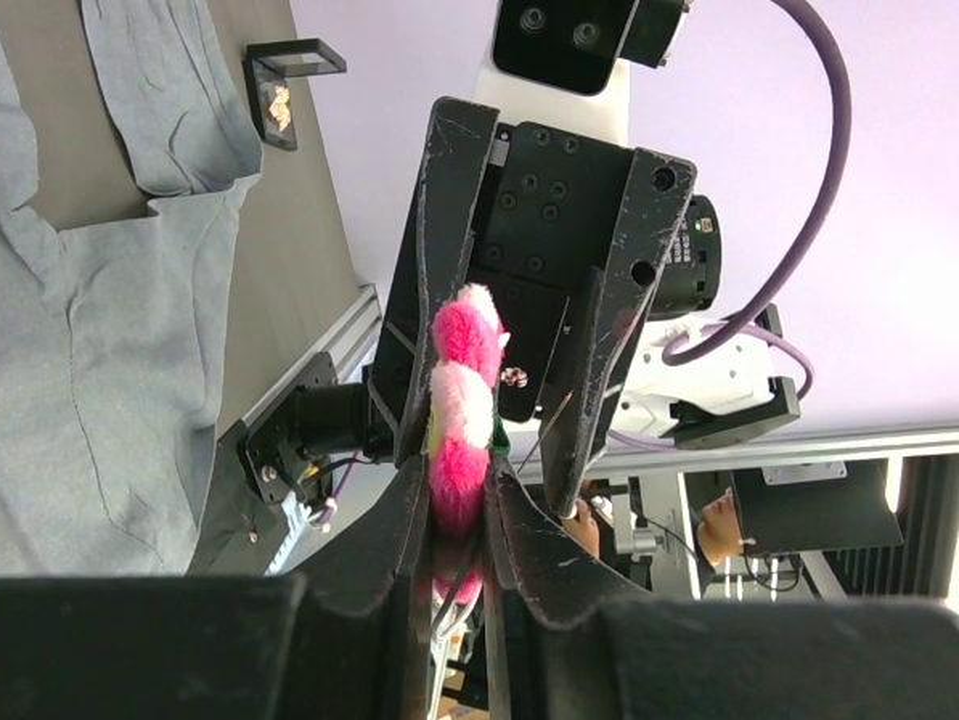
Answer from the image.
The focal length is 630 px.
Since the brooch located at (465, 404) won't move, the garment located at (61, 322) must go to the right in the image to meet it.
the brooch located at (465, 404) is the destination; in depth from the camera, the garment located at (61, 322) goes closer
